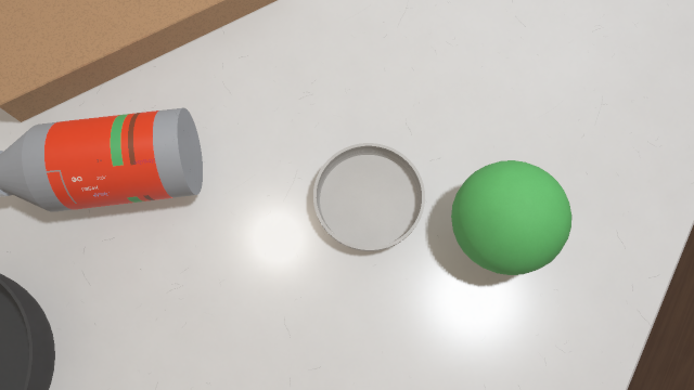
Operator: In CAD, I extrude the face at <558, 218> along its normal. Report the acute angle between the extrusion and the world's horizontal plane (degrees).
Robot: 55°
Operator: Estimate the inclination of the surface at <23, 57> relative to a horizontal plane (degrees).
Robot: 0°
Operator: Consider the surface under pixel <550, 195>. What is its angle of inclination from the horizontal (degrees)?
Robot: 25°
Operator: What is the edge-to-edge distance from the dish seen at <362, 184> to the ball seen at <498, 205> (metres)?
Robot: 0.02 m
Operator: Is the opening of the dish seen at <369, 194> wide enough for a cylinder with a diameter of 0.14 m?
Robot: no
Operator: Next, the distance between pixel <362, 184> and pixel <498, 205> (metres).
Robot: 0.10 m
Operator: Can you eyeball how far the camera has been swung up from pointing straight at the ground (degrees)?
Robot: 17°
